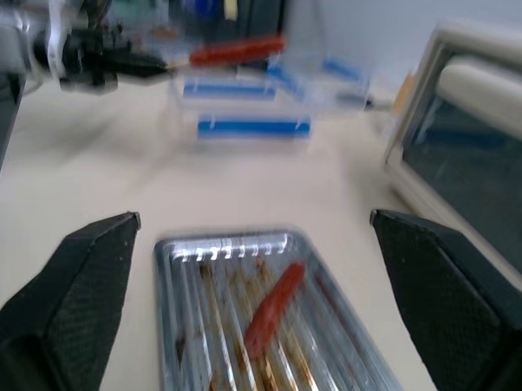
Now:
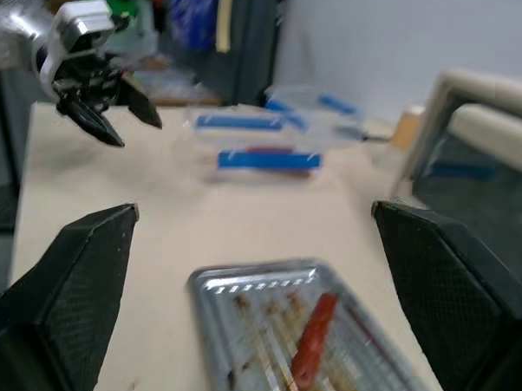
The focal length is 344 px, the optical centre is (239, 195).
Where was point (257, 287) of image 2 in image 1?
[225, 257]
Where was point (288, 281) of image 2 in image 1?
[259, 251]
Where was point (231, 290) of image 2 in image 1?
[197, 259]
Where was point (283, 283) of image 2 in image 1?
[253, 253]
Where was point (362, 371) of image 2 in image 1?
[321, 342]
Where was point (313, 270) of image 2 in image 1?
[286, 240]
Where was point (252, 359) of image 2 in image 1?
[207, 326]
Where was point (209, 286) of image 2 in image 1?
[174, 253]
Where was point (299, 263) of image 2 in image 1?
[272, 231]
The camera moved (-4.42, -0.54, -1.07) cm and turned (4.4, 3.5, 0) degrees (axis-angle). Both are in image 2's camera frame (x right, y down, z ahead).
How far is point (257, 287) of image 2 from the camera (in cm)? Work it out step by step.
Same point in image 1: (225, 257)
Lens distortion: small
With the camera's turn undone = (225, 257) rotated by (-4.4, -3.5, 0) degrees = (203, 285)
Disparity in x = 203 - 257 = -54 px
Pixels from centre = 203 - 239 = -36 px
Depth = (focal length * move right - pixels from centre * move ahead) / disparity = (344 * (-4.42) - (-36) * (-1.07)) / (-54) = (-1520.48 - 38.52) / (-54) = -1559 / (-54) = 28.9 cm
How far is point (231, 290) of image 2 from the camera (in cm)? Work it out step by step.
Same point in image 1: (197, 259)
Lens distortion: small
With the camera's turn undone = (197, 259) rotated by (-4.4, -3.5, 0) degrees = (175, 288)
Disparity in x = 175 - 231 = -56 px
Pixels from centre = 175 - 239 = -64 px
Depth = (focal length * move right - pixels from centre * move ahead) / disparity = (344 * (-4.42) - (-64) * (-1.07)) / (-56) = (-1520.48 - 68.48) / (-56) = -1588.96 / (-56) = 28.4 cm
